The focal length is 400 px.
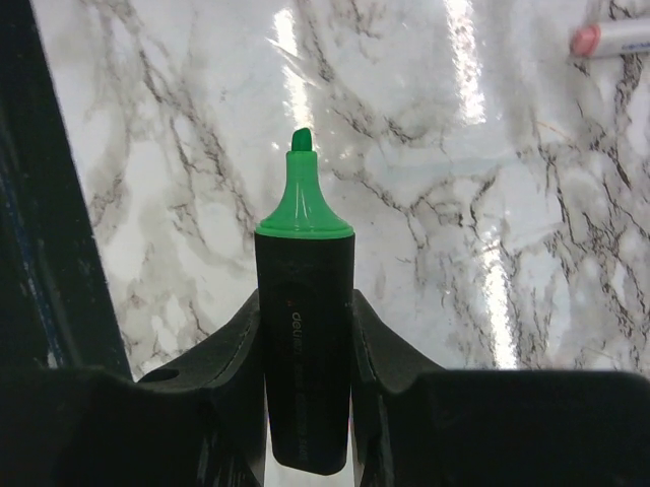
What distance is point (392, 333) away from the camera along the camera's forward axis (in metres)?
0.098

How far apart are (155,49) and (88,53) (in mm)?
46

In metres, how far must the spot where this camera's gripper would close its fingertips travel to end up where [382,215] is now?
0.080

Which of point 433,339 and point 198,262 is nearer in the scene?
point 433,339

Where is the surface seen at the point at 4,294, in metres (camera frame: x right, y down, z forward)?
(-0.235, 0.036, 0.287)

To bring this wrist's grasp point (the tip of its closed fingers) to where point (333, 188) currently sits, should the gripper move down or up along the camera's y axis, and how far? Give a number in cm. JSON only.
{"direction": "up", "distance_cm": 5.1}

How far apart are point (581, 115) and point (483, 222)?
0.210 feet

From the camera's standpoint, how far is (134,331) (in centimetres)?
26.8

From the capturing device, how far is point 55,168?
25.7cm

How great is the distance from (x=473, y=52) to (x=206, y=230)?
0.172 meters

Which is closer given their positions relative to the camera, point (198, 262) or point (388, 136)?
point (388, 136)

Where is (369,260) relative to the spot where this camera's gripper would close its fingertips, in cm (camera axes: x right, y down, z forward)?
(2.9, -1.2, 7.0)

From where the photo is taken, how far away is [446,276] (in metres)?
0.210

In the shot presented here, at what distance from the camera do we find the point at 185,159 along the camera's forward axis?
0.233 metres

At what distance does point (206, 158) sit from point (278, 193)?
0.048 m

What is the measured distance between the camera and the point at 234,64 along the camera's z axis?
214 millimetres

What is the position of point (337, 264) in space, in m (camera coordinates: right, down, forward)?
(0.002, 0.005, 0.100)

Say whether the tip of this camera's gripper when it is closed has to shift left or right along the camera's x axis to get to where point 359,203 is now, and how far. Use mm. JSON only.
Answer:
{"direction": "right", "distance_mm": 23}

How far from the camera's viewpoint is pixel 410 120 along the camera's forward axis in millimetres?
198

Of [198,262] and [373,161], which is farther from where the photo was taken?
[198,262]

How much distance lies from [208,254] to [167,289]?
4.1 centimetres

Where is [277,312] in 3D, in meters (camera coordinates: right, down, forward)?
(-0.013, 0.018, 0.105)

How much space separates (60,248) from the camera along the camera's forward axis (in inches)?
10.60

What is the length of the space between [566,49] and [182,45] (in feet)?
0.635

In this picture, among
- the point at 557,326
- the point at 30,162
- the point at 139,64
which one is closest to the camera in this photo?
the point at 557,326

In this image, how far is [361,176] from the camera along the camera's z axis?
21.0 cm

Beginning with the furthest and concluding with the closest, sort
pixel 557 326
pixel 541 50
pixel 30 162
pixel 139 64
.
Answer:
pixel 30 162 > pixel 139 64 > pixel 557 326 > pixel 541 50
